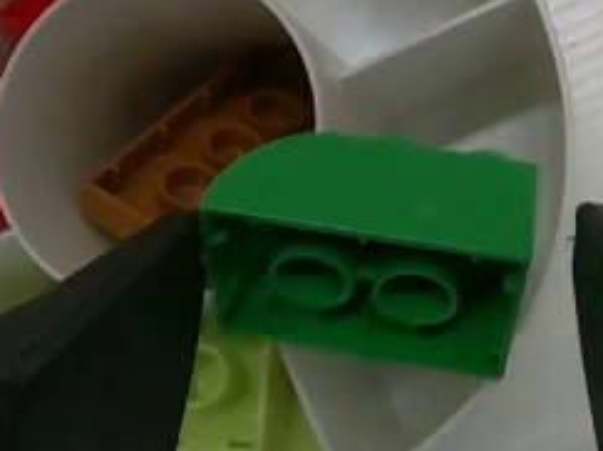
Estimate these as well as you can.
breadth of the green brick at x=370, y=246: 4.8 centimeters
